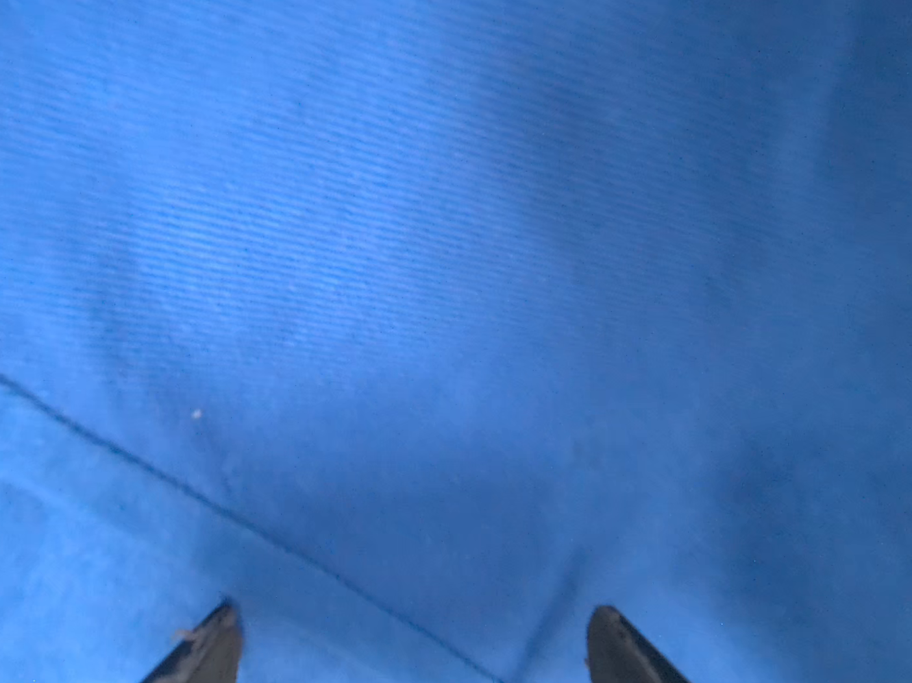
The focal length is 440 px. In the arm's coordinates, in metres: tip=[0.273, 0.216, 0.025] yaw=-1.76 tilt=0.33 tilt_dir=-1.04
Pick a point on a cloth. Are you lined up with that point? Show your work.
Cloth: at (420, 322)
Where the gripper would land: (406, 608)
Error right in the picture ≈ 0.003 m
Error up in the picture ≈ 0.063 m
Picture right, in the arm's axes = (cos(yaw), sin(yaw)) = (cos(-1.76), sin(-1.76)) = (-0.188, -0.982)
Picture up, in the arm's axes = (-sin(yaw), cos(yaw)) = (0.982, -0.188)
Move = error right × picture right + error up × picture up = 0.003 × (-0.188, -0.982) + 0.063 × (0.982, -0.188) = (0.061, -0.015) m
Target = tip + move = (0.273, 0.216) + (0.061, -0.015) = (0.334, 0.201) m
Distance to move = √(0.061² + (-0.015)²) = 0.063 m
Lined up (within 0.02 m)? 0.063 ≥ 0.02, so no
